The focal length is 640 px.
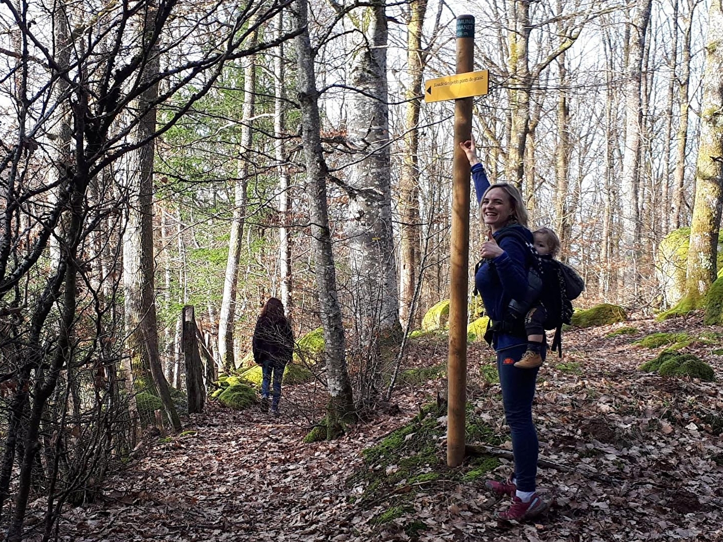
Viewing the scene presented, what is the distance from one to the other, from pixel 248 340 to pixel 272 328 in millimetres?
11674

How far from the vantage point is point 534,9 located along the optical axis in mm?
17662

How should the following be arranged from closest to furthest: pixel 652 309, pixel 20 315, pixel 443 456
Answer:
1. pixel 20 315
2. pixel 443 456
3. pixel 652 309

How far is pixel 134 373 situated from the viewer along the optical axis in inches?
356

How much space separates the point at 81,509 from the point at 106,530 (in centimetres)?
54

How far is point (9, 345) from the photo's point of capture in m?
3.66

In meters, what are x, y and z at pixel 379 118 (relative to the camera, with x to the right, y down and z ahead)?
(0.26, -2.18, 9.27)

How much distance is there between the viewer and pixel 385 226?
939 cm

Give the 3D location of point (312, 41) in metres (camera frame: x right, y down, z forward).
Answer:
(-0.59, -2.81, 7.88)

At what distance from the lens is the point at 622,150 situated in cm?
3110

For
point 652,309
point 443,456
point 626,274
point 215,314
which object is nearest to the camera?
point 443,456

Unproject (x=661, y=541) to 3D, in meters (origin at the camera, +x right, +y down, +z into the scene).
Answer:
(1.85, 1.67, 4.02)

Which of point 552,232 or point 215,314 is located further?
point 215,314

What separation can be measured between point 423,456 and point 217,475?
9.38 feet

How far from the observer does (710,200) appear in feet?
38.9

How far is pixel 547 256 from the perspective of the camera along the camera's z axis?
13.2ft

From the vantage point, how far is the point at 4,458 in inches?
139

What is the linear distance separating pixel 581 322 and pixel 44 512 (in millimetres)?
11314

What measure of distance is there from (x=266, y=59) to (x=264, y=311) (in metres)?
9.38

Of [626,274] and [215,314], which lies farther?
[626,274]

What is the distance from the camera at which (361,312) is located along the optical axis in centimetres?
815

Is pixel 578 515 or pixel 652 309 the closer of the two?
pixel 578 515

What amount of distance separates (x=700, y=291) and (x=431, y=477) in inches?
377
